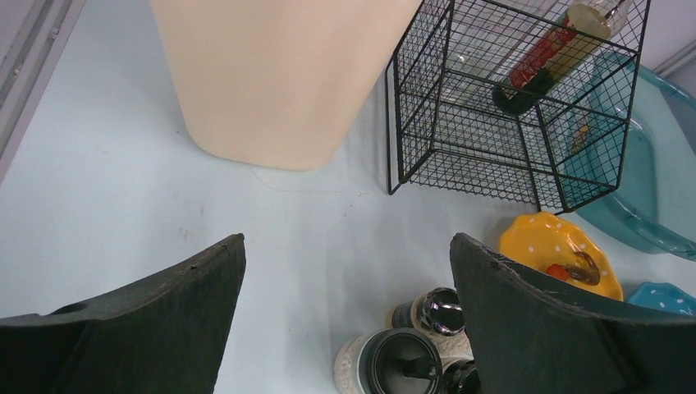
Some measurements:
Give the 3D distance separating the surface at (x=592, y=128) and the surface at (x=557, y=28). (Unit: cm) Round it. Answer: About 15 cm
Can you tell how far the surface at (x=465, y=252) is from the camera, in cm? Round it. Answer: About 13 cm
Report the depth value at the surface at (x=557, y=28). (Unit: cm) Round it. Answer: About 43 cm
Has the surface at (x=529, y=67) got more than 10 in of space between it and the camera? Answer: Yes
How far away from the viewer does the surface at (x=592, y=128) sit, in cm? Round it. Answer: About 49 cm
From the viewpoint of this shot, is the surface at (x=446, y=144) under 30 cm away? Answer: No
